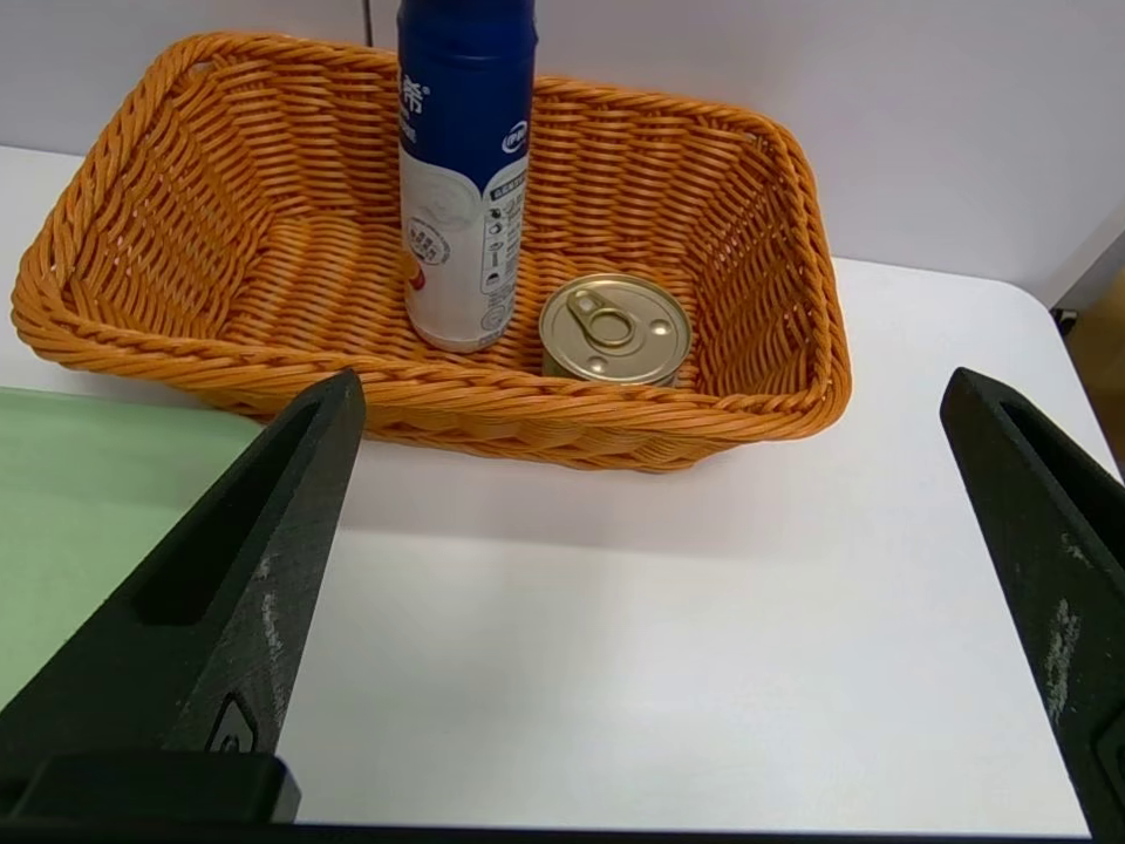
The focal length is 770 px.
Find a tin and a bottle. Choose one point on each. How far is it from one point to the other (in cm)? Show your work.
Tin: pixel (612, 324), depth ≈ 34.2 cm
Bottle: pixel (466, 39), depth ≈ 23.7 cm
Difference in the image plane ≈ 8.9 cm
Depth difference = 34.2 − 23.7 = 10.5 cm
Distance = √(difference in the image plane² + depth difference²) = √(8.9² + 10.5²) = 13.8 cm
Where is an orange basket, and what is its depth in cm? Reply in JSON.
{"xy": [217, 267], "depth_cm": 35.3}
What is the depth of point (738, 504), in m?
0.362
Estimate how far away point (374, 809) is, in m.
0.261
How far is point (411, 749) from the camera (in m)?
0.274
